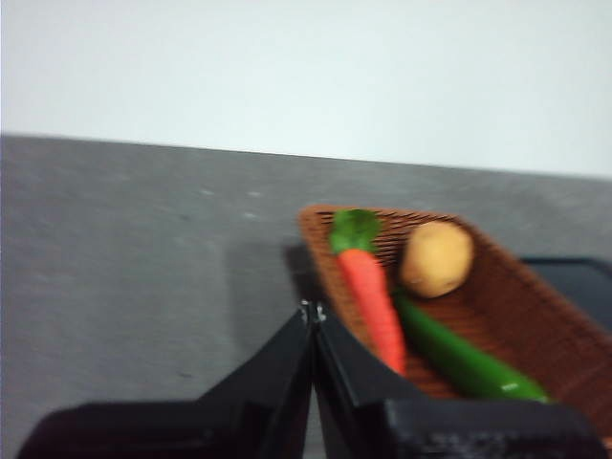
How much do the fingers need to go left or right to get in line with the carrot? Right by 4.7 cm
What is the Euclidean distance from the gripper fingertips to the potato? 27.3 cm
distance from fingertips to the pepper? 20.9 cm
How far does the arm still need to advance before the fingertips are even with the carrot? 18.6 cm
